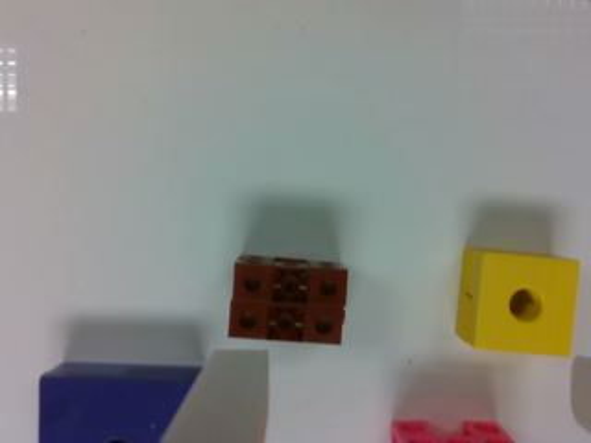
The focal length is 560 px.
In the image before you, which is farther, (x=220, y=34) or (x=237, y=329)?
(x=220, y=34)

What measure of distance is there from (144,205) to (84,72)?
0.260 feet

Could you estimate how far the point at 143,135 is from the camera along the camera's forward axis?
314 mm

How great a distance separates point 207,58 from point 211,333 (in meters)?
0.153

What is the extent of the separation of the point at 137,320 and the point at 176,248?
0.046m

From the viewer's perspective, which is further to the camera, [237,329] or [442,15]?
[442,15]

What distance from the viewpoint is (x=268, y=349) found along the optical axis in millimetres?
319

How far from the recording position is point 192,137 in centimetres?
31.4

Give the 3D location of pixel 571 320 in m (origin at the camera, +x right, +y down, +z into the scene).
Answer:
(0.140, 0.051, 0.292)

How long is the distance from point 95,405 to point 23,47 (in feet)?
0.640

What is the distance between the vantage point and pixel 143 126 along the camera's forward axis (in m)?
0.313

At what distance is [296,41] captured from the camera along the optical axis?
1.027 ft

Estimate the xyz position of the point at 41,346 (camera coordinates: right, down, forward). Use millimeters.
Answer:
(-141, 70, 317)

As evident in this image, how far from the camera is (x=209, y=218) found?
31.6cm

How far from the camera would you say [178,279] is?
31.7cm

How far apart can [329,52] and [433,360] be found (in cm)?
18.2

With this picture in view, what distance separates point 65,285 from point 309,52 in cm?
18.6

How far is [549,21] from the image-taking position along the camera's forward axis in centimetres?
31.5

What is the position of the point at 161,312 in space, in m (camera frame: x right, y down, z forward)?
(-0.075, 0.052, 0.317)

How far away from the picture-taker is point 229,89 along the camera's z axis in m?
0.313
